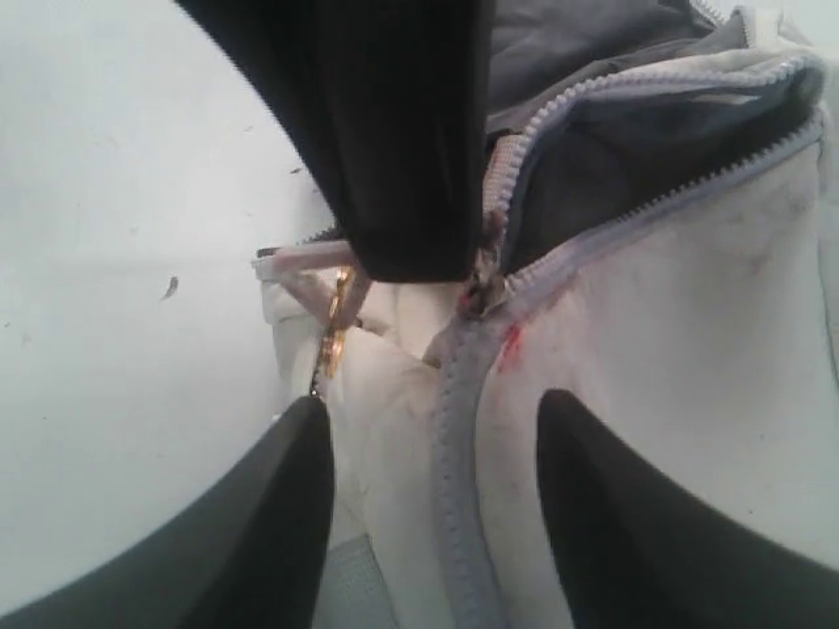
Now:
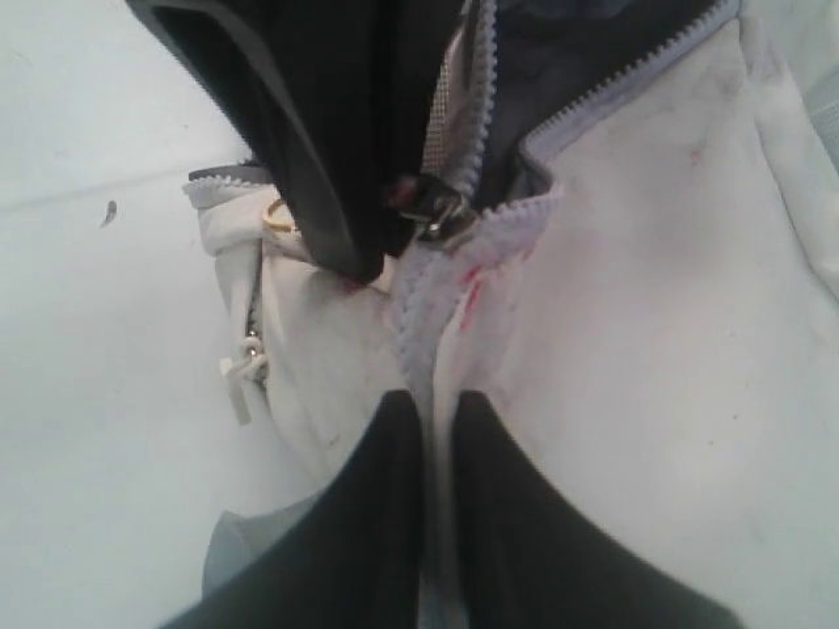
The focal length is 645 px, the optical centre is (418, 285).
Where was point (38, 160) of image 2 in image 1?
[114, 234]
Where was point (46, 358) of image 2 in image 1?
[99, 416]
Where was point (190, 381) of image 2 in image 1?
[227, 450]
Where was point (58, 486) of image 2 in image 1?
[95, 540]
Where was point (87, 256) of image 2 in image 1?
[147, 324]
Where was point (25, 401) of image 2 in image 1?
[75, 455]
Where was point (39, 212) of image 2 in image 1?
[110, 281]
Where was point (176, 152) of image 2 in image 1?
[238, 237]
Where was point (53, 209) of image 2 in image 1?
[122, 279]
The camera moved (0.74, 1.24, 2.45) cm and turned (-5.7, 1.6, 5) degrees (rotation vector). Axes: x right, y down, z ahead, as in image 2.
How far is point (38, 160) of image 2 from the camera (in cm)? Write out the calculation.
In image 1: (114, 234)
Lens distortion: small
Without the rotation = (114, 234) rotated by (5.7, -1.6, -5) degrees = (82, 196)
Parallax in x = 82 − 38 = 44 px
Pixels from centre = 82 − 418 = -336 px
Depth = (focal length × move right − pixels from centre × move ahead) ÷ parallax = (645 × 0.74 − (-336) × 2.45) ÷ 44 = (477.3 − (-823.2)) ÷ 44 = 1300.5 ÷ 44 = 29.6 cm
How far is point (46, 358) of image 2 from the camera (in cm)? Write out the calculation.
In image 1: (99, 416)
Lens distortion: small
Without the rotation = (99, 416) rotated by (5.7, -1.6, -5) degrees = (92, 380)
Parallax in x = 92 − 46 = 46 px
Pixels from centre = 92 − 418 = -326 px
Depth = (focal length × move right − pixels from centre × move ahead) ÷ parallax = (645 × 0.74 − (-326) × 2.45) ÷ 46 = (477.3 − (-798.7)) ÷ 46 = 1276 ÷ 46 = 27.7 cm
